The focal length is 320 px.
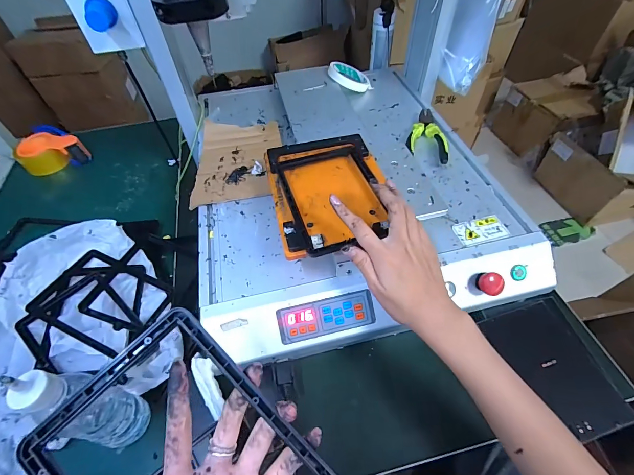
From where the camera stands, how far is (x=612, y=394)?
0.359 meters

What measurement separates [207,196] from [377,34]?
54.8 centimetres

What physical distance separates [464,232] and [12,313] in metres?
0.636

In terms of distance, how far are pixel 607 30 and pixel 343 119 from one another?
211.1cm

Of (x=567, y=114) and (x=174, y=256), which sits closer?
(x=174, y=256)

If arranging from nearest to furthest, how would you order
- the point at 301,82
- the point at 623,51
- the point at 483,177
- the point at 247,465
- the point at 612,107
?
the point at 247,465
the point at 483,177
the point at 301,82
the point at 612,107
the point at 623,51

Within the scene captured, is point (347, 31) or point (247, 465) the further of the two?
point (347, 31)

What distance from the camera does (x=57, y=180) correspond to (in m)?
0.747

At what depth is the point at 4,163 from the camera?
76.3cm

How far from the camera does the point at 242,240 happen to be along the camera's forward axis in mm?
440

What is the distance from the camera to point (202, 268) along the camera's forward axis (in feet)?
1.361

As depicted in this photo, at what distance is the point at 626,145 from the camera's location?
1.495m

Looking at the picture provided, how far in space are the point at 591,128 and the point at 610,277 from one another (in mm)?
739

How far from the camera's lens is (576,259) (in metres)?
1.480

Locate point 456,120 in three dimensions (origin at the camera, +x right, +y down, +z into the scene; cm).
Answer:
(71.0, -59.6, 161.8)

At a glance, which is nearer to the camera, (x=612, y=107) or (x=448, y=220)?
(x=448, y=220)

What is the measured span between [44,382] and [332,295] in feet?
0.943

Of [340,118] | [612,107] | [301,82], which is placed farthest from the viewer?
[612,107]

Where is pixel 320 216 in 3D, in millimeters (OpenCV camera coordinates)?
(5, -27, 397)

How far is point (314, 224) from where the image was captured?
15.31 inches

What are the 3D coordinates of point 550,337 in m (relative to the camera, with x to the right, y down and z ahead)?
(0.298, 0.128, 0.404)

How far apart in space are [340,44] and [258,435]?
2.030m

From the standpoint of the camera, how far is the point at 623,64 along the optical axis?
1660 mm
